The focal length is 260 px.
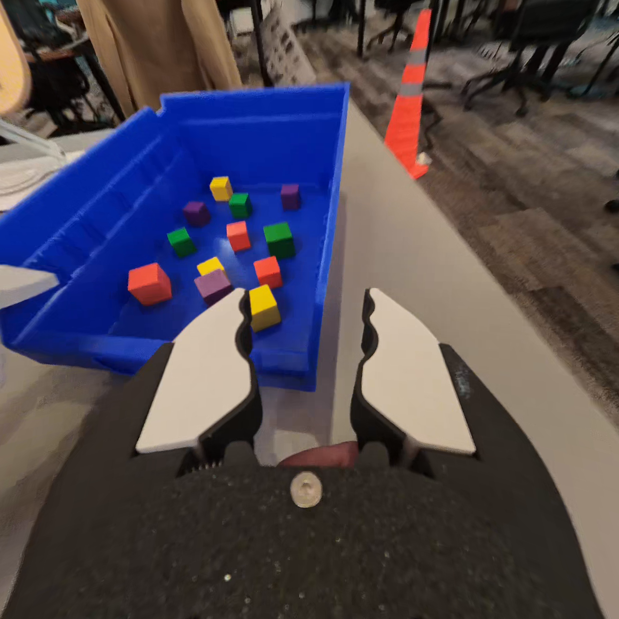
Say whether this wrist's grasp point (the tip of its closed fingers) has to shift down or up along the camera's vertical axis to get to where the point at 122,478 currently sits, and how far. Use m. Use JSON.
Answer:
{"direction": "down", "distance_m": 0.045}

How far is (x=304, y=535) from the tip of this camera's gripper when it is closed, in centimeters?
11.1

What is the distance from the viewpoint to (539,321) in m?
1.004

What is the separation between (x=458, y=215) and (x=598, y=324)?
76.6 centimetres

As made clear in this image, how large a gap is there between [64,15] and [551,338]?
2.872 metres

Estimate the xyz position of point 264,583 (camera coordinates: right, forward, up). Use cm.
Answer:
(-0.7, 3.9, -4.1)

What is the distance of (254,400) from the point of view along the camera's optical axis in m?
0.071

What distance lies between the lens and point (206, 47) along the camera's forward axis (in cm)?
118.4

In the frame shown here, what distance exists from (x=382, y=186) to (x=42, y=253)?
34.1 cm

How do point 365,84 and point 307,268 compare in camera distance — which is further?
point 365,84

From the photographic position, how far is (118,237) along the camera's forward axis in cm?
24.1

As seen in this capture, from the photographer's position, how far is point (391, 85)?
8.728 feet

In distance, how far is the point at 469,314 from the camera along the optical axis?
0.699ft

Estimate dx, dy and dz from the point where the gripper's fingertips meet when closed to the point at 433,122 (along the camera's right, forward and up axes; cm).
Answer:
(98.7, 192.8, 148.3)

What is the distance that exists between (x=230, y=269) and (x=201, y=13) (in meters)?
1.536

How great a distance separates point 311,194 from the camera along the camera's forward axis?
331 mm

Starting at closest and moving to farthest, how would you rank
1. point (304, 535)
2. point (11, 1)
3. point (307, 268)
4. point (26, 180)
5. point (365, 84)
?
point (304, 535), point (307, 268), point (26, 180), point (11, 1), point (365, 84)

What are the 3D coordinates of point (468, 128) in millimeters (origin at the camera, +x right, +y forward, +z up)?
(1211, 1972, 1372)

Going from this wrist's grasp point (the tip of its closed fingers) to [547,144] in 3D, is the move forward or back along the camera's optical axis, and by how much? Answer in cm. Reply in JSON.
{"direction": "forward", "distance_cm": 160.7}

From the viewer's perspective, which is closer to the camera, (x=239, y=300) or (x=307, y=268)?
(x=239, y=300)

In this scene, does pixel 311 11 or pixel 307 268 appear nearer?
pixel 307 268

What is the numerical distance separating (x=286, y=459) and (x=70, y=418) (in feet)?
0.538

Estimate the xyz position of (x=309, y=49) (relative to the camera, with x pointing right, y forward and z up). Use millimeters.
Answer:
(7, 3810, 3814)

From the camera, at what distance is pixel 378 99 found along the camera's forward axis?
2466mm

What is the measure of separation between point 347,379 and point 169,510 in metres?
0.155

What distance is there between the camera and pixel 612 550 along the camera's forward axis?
0.128 meters

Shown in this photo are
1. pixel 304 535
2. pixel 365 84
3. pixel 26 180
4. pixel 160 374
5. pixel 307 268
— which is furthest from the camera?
pixel 365 84
